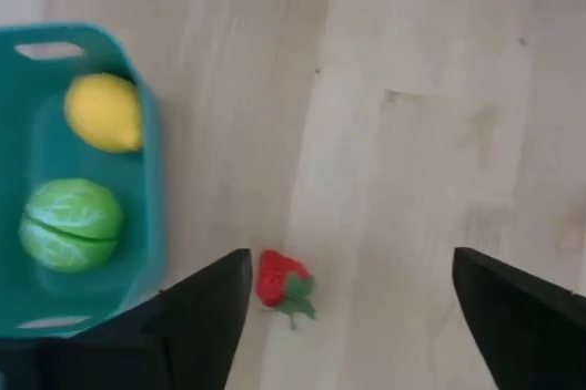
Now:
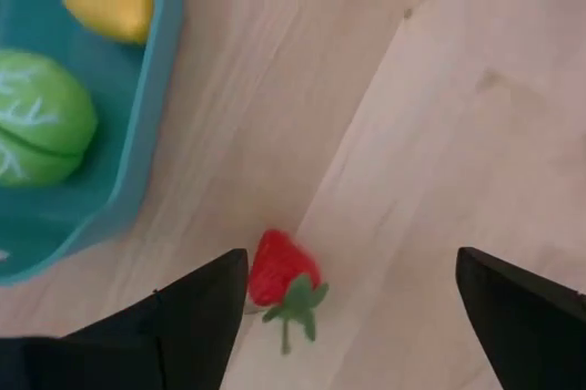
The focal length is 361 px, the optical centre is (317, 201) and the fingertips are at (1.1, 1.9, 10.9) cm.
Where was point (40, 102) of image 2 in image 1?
[86, 208]
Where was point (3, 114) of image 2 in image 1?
[65, 223]
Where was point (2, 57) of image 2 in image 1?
[54, 186]
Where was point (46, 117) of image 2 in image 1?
[92, 217]
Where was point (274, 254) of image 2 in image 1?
[270, 266]
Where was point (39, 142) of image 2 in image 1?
[91, 235]
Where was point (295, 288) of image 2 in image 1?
[291, 285]
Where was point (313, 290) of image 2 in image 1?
[303, 283]
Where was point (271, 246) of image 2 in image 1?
[268, 262]
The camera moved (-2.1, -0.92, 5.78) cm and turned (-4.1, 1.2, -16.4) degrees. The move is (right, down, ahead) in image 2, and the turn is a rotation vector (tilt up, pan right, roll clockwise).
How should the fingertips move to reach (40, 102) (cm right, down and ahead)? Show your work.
In image 1: (86, 208)
Lens distortion: small
With the camera's turn undone = (86, 208) rotated by (4.1, -1.2, 16.4) degrees = (85, 114)
Shift in x = 85 - 40 = 45 px
Pixels from centre = 85 - 317 = -232 px
Depth = (focal length * move right - pixels from centre * move ahead) / shift = (361 * (-2.1) - (-232) * 5.78) / 45 = (-758.1 - (-1340.96)) / 45 = 582.86 / 45 = 13.0 cm
Right of the camera = (x - centre x) * depth / focal length = (40 - 317) * 13.0 / 361 = -10.0 cm
Down from the camera = (y - centre y) * depth / focal length = (102 - 201) * 13.0 / 361 = -3.6 cm
From the fingertips = (right, down, depth) - fingertips = (-10.0, -3.6, 13.0) - (1.1, 1.9, 10.9) = (-11.1, -5.5, 2.1) cm
Is that point where the fingertips would close? no
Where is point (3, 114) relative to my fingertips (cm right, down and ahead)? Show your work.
In image 1: (65, 223)
Lens distortion: small
With the camera's turn undone = (65, 223) rotated by (4.1, -1.2, 16.4) degrees = (60, 123)
Shift in x = 60 - 3 = 57 px
Pixels from centre = 60 - 317 = -257 px
Depth = (focal length * move right - pixels from centre * move ahead) / shift = (361 * (-2.1) - (-257) * 5.78) / 57 = (-758.1 - (-1485.46)) / 57 = 727.36 / 57 = 12.8 cm
Right of the camera ≈ -11.3 cm
Down from the camera ≈ -3.1 cm
From the fingertips = (right, down, depth) - fingertips = (-11.3, -3.1, 12.8) - (1.1, 1.9, 10.9) = (-12.4, -5.0, 1.9) cm
Is that point where the fingertips would close? no
